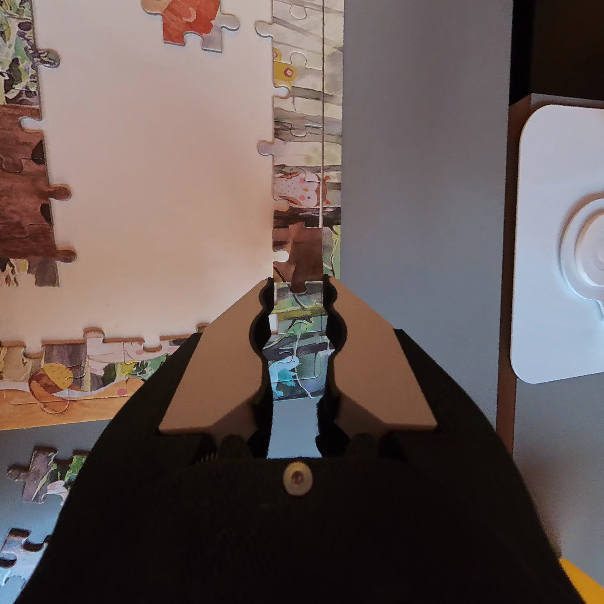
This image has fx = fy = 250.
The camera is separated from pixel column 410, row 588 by 4 cm.
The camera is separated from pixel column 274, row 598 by 4 cm.
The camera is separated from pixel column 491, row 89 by 19 cm.
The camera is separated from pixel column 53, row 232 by 14 cm.
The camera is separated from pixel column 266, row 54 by 15 cm.
